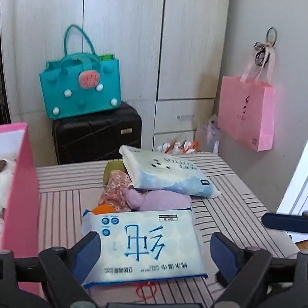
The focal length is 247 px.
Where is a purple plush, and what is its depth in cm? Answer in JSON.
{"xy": [162, 202], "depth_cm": 30.5}
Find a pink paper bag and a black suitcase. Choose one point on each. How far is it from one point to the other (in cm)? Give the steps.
Pink paper bag: at (247, 115), depth ≈ 91.6 cm
Black suitcase: at (97, 138), depth ≈ 91.3 cm
Difference in the image plane ≈ 59.9 cm
Depth difference = 91.6 − 91.3 = 0.3 cm
Distance = √(difference in the image plane² + depth difference²) = √(59.9² + 0.3²) = 59.9 cm
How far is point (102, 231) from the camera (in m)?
0.240
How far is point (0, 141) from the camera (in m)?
0.297
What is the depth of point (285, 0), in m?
0.647
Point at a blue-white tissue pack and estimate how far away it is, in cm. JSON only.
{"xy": [145, 243], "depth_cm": 24.4}
